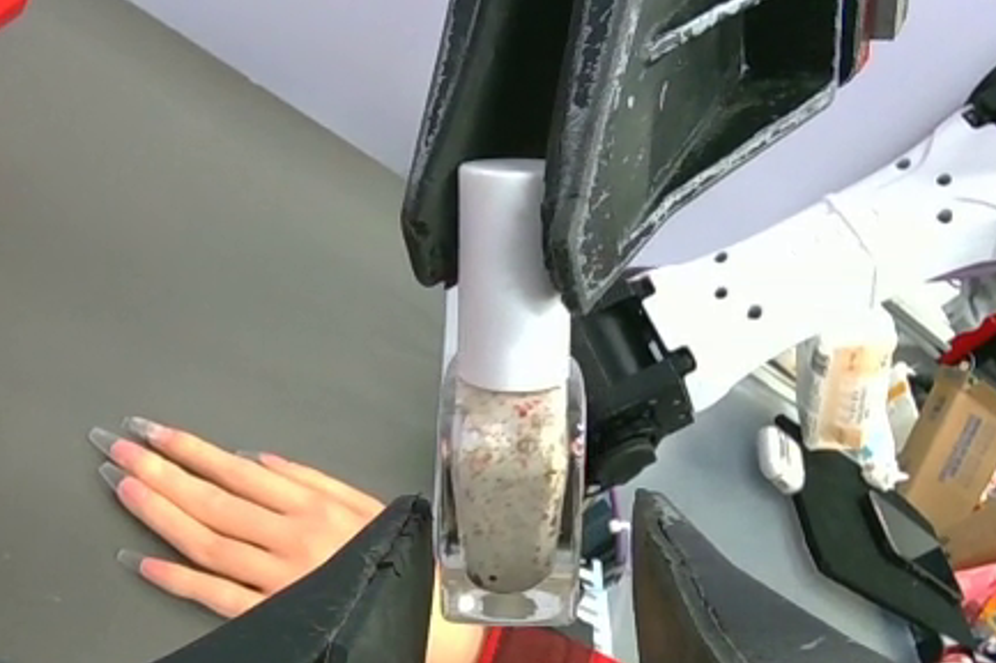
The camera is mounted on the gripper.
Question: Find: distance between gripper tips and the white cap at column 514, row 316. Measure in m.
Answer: Looks like 0.042 meters.

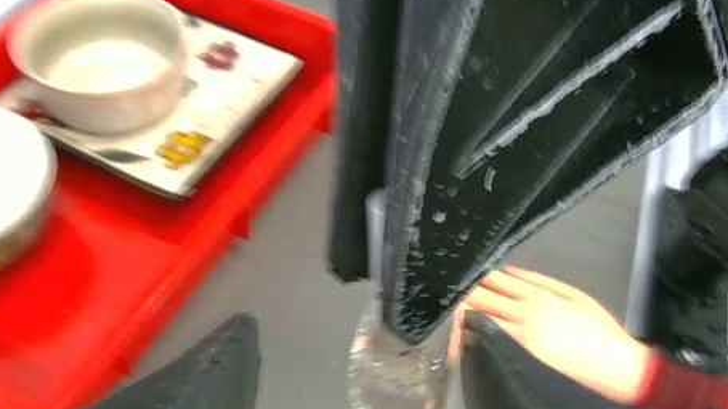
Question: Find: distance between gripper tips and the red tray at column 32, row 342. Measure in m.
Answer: Looks like 0.398 meters.

